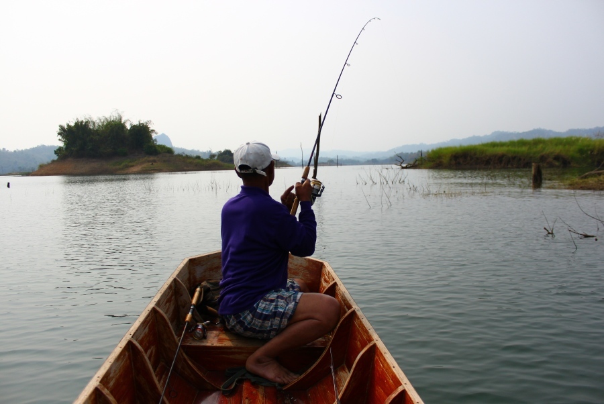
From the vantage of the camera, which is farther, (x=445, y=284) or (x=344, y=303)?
(x=445, y=284)

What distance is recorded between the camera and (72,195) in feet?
98.9

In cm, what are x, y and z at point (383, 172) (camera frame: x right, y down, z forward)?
(1086, -398, 6128)

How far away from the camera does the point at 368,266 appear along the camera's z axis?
9719mm

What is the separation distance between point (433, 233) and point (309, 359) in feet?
31.1

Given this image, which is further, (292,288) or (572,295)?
(572,295)

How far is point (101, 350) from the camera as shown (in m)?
6.04

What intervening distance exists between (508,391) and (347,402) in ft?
7.71

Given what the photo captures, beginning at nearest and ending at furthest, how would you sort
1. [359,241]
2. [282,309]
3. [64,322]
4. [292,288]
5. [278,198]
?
[282,309] < [292,288] < [64,322] < [359,241] < [278,198]

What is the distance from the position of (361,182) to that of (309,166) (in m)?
32.5

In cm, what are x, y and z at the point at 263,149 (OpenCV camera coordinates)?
(-31, -42, 375)

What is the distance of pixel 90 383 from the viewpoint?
2701 millimetres

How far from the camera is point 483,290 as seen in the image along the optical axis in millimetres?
7867

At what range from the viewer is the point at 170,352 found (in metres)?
4.14

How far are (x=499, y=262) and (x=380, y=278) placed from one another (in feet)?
9.19

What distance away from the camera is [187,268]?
19.8ft

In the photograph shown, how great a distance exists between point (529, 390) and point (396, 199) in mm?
17649

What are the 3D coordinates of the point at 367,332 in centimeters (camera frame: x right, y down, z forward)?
(53, 106, 374)

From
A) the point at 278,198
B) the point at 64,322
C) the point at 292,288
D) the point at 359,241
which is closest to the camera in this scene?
the point at 292,288

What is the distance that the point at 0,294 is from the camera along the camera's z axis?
855cm

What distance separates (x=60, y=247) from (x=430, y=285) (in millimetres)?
10148

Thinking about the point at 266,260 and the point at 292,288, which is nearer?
the point at 266,260

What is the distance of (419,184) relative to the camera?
31.5 metres
